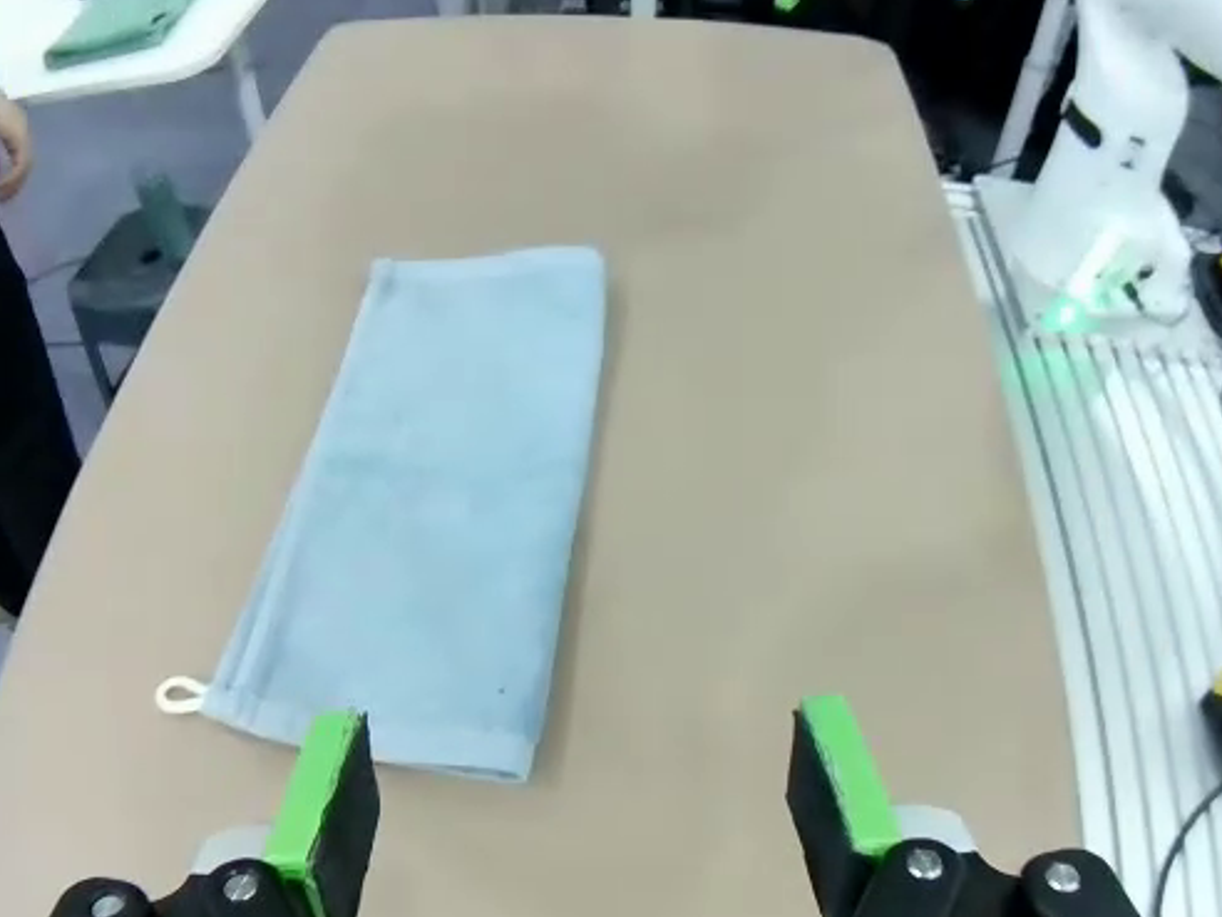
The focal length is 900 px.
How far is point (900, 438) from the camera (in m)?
0.53
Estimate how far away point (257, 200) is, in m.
0.69
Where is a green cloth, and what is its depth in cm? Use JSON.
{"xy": [122, 18], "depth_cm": 89.2}
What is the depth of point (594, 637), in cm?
46.2
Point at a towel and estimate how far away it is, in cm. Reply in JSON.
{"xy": [403, 602], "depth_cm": 47.2}
